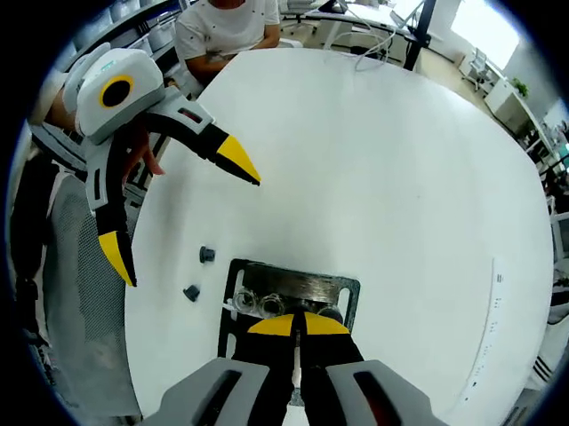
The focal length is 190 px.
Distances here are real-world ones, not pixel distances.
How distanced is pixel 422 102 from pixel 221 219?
0.425m

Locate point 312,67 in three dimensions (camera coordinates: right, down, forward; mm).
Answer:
(40, -321, 285)

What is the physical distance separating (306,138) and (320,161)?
0.043 metres

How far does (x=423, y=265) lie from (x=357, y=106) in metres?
0.254

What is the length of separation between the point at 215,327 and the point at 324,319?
0.146 metres

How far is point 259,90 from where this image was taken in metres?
0.268

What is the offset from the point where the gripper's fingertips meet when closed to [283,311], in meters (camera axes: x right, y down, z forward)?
(-0.012, 0.004, 0.007)

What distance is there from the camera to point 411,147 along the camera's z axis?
0.223m

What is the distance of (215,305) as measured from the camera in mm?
184

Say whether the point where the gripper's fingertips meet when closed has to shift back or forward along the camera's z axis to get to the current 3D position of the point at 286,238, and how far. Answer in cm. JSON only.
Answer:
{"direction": "forward", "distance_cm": 7.4}

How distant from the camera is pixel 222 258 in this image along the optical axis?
0.648 ft

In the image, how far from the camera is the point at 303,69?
11.15 inches

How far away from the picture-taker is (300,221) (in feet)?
0.667

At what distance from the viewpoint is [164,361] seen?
0.533 feet

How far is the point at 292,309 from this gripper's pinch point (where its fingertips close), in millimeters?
10

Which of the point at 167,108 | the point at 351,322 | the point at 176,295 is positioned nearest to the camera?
the point at 167,108

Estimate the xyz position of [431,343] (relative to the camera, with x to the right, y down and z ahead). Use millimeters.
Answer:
(175, 151, 153)

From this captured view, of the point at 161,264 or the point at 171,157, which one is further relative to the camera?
the point at 171,157

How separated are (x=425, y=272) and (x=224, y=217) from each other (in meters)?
0.248

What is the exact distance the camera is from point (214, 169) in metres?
0.228

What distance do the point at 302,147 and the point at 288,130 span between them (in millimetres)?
38

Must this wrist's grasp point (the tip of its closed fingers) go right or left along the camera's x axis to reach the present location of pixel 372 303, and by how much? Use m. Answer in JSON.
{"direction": "right", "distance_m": 0.080}

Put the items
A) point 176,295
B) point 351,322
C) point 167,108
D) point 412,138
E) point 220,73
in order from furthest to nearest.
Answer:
point 220,73 > point 412,138 > point 176,295 > point 351,322 > point 167,108

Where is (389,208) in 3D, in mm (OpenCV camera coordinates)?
(114, -20, 202)

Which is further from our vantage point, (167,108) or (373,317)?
(373,317)

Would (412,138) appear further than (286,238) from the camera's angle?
Yes

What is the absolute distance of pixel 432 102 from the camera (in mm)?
255
